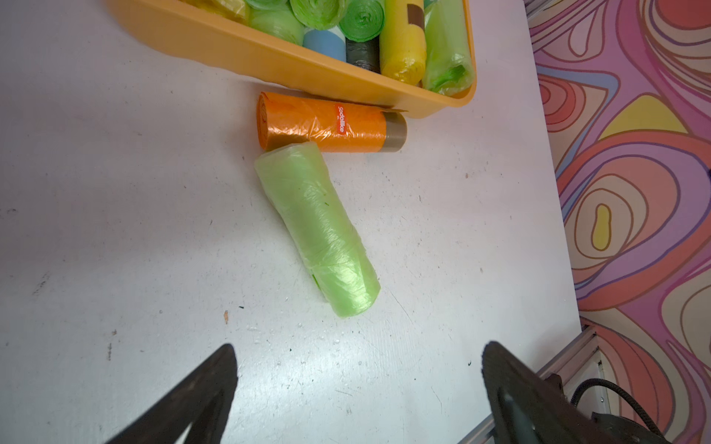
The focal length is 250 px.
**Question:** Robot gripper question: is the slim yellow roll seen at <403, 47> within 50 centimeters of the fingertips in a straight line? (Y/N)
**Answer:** Y

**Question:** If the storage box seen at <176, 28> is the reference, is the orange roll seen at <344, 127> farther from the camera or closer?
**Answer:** farther

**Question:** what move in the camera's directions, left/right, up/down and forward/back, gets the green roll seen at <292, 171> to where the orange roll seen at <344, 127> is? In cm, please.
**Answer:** right by 3.7 / up by 4.6 / forward by 4.1

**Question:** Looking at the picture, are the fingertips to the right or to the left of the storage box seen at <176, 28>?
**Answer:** right

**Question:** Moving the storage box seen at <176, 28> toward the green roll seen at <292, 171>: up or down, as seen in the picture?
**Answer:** down

